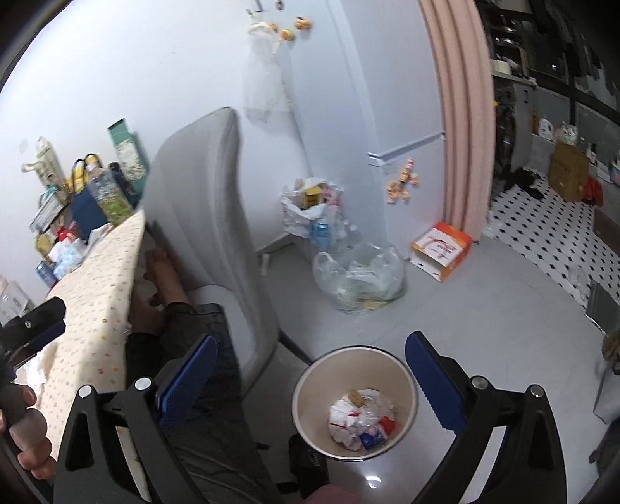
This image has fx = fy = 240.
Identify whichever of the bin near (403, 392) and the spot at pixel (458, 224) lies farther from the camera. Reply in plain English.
That would be the spot at pixel (458, 224).
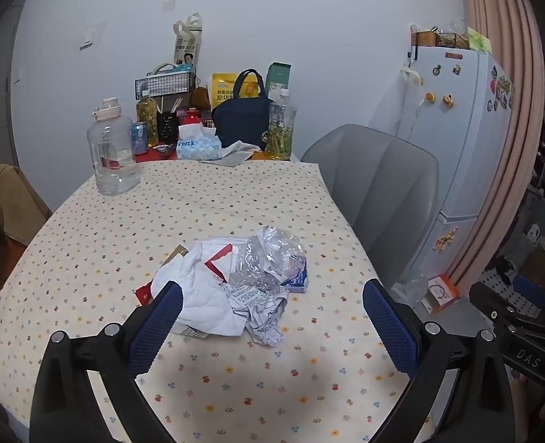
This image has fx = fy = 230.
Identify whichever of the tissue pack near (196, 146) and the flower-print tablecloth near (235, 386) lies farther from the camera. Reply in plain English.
That would be the tissue pack.
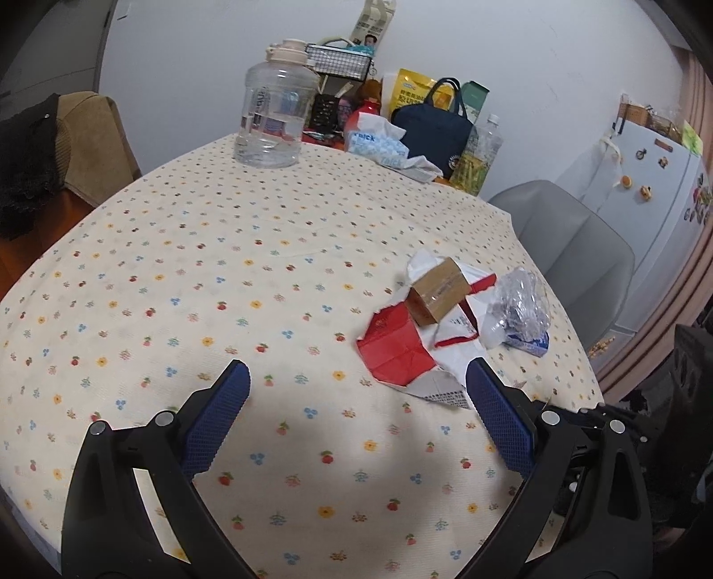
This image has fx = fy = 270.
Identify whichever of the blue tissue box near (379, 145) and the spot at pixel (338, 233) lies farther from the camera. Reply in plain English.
That would be the blue tissue box near (379, 145).
